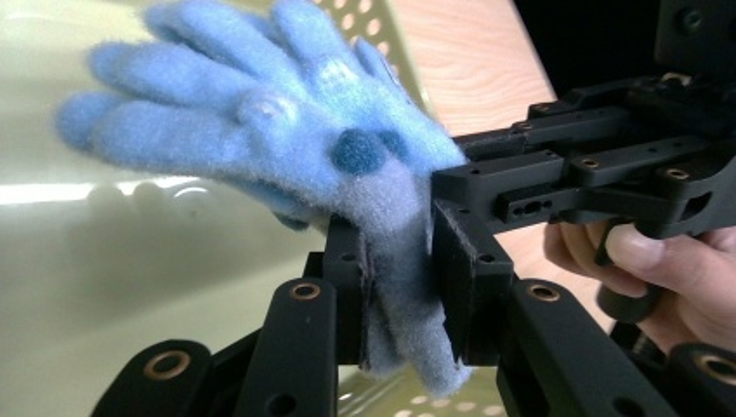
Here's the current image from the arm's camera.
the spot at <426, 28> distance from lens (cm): 39.9
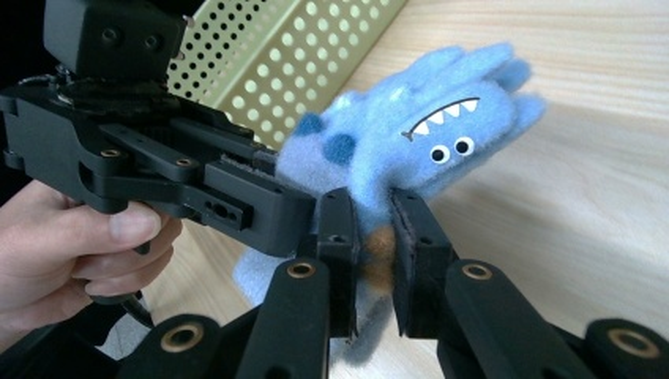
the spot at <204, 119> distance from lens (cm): 17.8
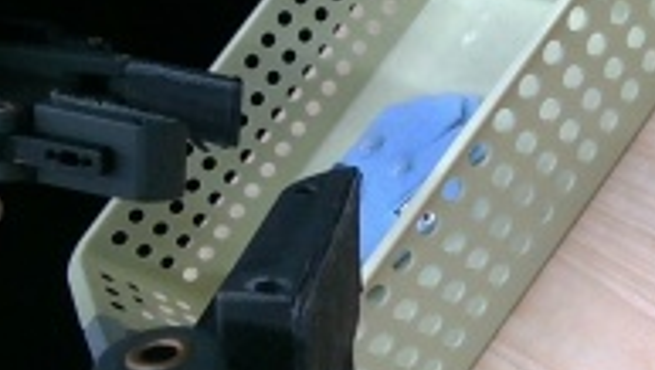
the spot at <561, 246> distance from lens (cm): 29.5
